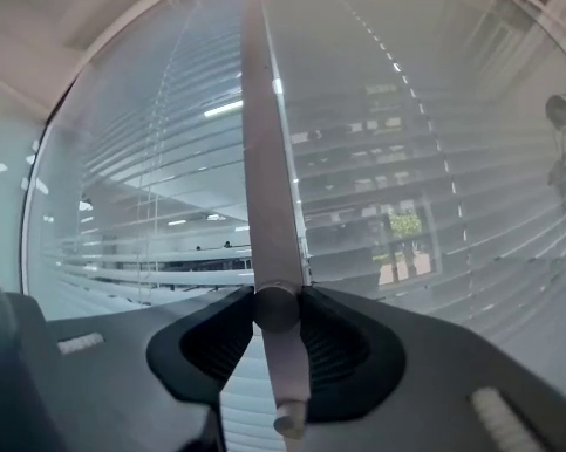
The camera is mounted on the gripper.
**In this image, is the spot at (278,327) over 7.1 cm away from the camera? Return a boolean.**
True

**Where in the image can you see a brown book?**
Brown book not visible.

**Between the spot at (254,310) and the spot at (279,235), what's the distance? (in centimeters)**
5.3 cm.

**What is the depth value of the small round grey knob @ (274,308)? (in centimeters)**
11.4 cm.

